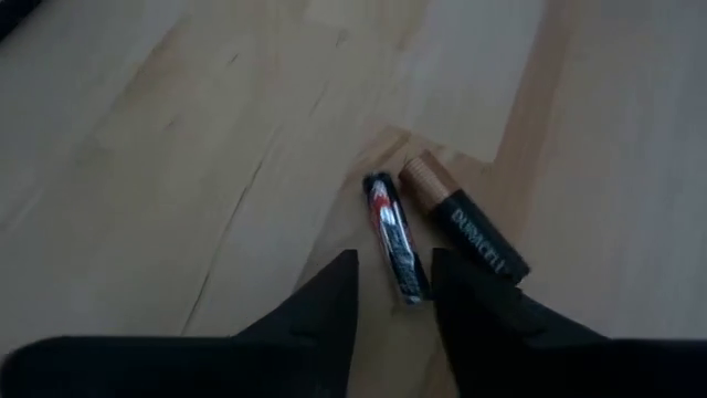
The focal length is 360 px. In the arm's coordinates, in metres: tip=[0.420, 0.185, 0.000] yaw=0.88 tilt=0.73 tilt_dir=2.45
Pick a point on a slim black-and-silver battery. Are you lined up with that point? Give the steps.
Slim black-and-silver battery: pixel (394, 237)
Going straight down, the gripper lands at: (391, 262)
Error right in the picture ~ 0.001 m
Error up in the picture ~ 0.008 m
Picture right, in the arm's axes = (cos(yaw), sin(yaw)) = (cos(0.88), sin(0.88)) = (0.637, 0.771)
Picture up, in the arm's axes = (-sin(yaw), cos(yaw)) = (-0.771, 0.637)
Move = error right * picture right + error up * picture up = 0.001 * (0.637, 0.771) + 0.008 * (-0.771, 0.637) = (-0.006, 0.006) m
Target = tip + move = (0.420, 0.185) + (-0.006, 0.006) = (0.414, 0.191) m
Length of the move = sqrt((-0.006)**2 + 0.006**2) = 0.008 m
Lined up (within 0.02 m)? 0.008 < 0.02, so yes
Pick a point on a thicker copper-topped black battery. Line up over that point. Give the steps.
Thicker copper-topped black battery: pixel (464, 230)
Going straight down, the gripper lands at: (391, 262)
Error right in the picture ~ 0.023 m
Error up in the picture ~ 0.008 m
Picture right, in the arm's axes = (cos(yaw), sin(yaw)) = (cos(0.88), sin(0.88)) = (0.637, 0.771)
Picture up, in the arm's axes = (-sin(yaw), cos(yaw)) = (-0.771, 0.637)
Move = error right * picture right + error up * picture up = 0.023 * (0.637, 0.771) + 0.008 * (-0.771, 0.637) = (0.008, 0.023) m
Target = tip + move = (0.420, 0.185) + (0.008, 0.023) = (0.428, 0.208) m
Length of the move = sqrt(0.008**2 + 0.023**2) = 0.024 m
Lined up before moving (within 0.02 m)? 0.024 >= 0.02, so no
